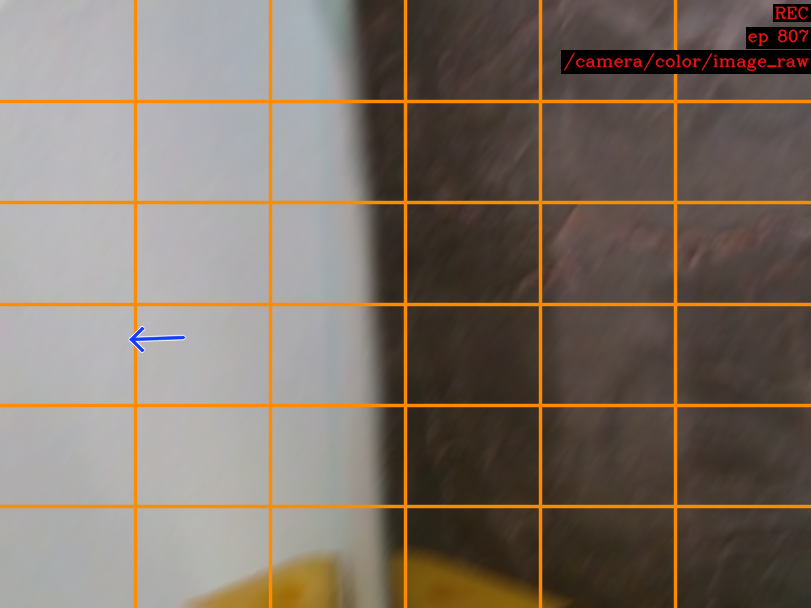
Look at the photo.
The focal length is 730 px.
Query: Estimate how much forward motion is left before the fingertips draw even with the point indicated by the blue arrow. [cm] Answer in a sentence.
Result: To be level with the point indicated by the blue arrow, the gripper must still advance 4.2 centimetres.
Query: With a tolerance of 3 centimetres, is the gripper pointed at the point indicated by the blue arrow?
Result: No.
